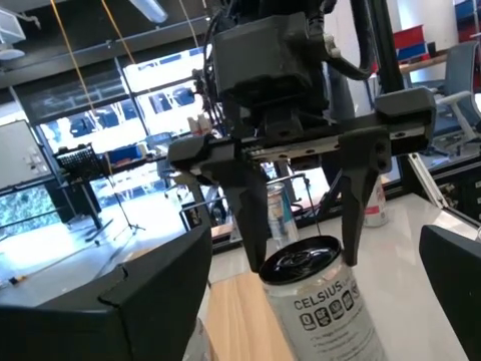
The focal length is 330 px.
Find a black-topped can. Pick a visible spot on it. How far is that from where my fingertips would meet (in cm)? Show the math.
Where the fingertips would meet: at (316, 240), depth ≈ 11.0 cm
Black-topped can: at (315, 299), depth ≈ 18.7 cm
Ahead = object depth - fingertip depth = 18.7 - 11.0 = 7.7 cm
Right of the fingertips ≈ 0.7 cm
Down from the fingertips ≈ 4.8 cm
Straight-line distance = sqrt(ahead^2 + right^2 + down^2) = sqrt(7.7^2 + 0.7^2 + 4.8^2) = 9.1 cm
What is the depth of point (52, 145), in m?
3.570
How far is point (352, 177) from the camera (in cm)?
19.8
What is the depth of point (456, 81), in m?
2.418
